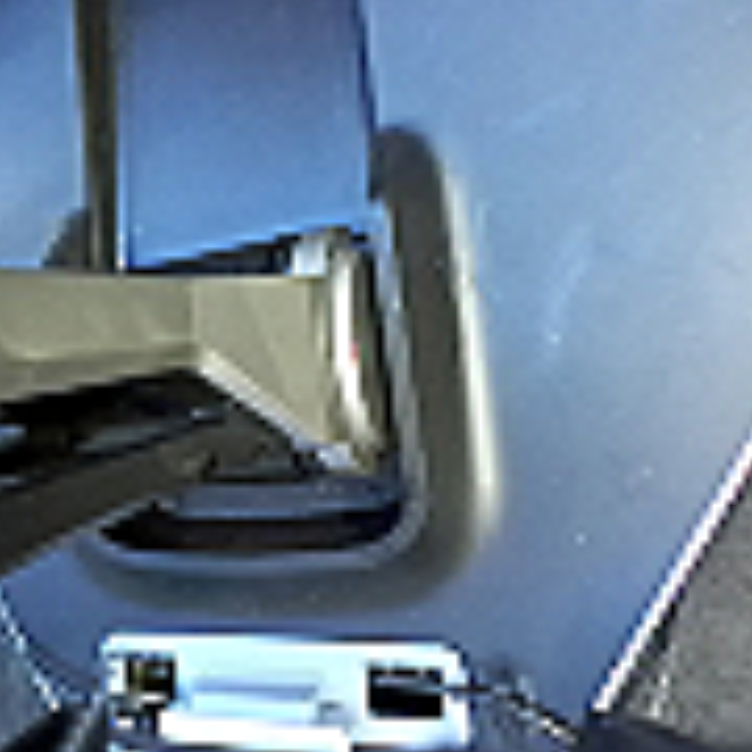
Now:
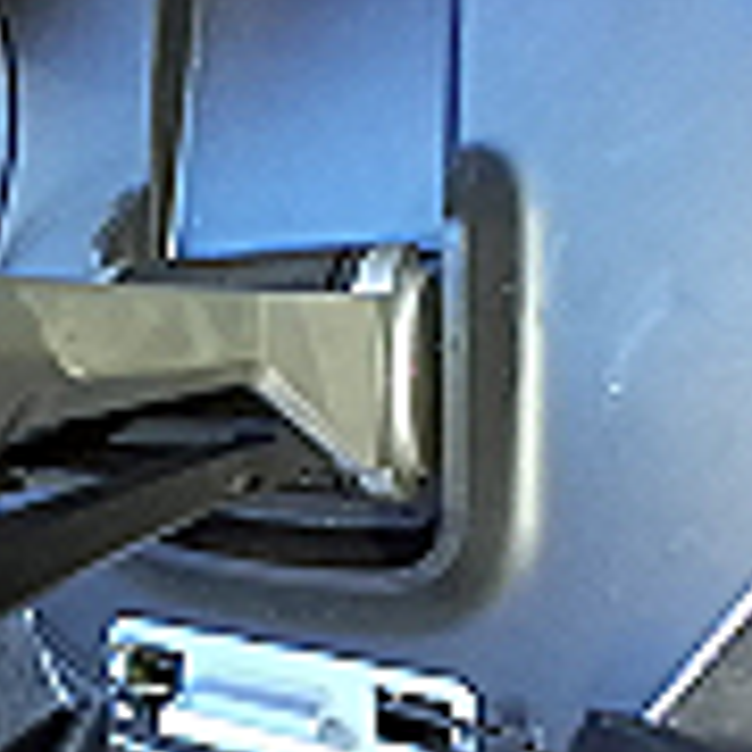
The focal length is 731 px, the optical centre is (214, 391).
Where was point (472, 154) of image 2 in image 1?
[389, 137]
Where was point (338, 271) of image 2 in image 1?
[272, 260]
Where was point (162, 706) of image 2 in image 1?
[161, 712]
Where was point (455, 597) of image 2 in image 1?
[429, 564]
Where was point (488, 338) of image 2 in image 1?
[428, 310]
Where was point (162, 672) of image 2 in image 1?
[158, 681]
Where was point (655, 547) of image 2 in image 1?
[611, 488]
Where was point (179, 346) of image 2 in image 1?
[112, 330]
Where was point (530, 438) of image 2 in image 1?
[480, 400]
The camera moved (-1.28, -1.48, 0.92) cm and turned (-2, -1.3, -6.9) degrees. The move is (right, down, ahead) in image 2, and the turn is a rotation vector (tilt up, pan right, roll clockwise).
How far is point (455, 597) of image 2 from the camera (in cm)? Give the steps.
In image 1: (429, 564)
Lens distortion: small
Without the rotation = (429, 564) rotated by (2, 1.3, 6.9) degrees = (424, 564)
Disparity in y = 564 - 597 = -33 px
Pixels from centre = 564 - 391 = 173 px
Depth = (focal length × move down - pixels from centre × move ahead) / disparity = (731 × (-1.48) - 173 × 0.92) / (-33) = (-1081.88 - 159.16) / (-33) = -1241.04 / (-33) = 37.6 cm
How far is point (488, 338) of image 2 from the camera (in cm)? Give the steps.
In image 1: (428, 310)
Lens distortion: small
Without the rotation = (428, 310) rotated by (2, 1.3, 6.9) degrees = (457, 311)
Disparity in x = 457 - 488 = -31 px
Pixels from centre = 457 - 214 = 243 px
Depth = (focal length × move right - pixels from centre × move ahead) / disparity = (731 × (-1.28) - 243 × 0.92) / (-31) = (-935.68 - 223.56) / (-31) = -1159.24 / (-31) = 37.4 cm
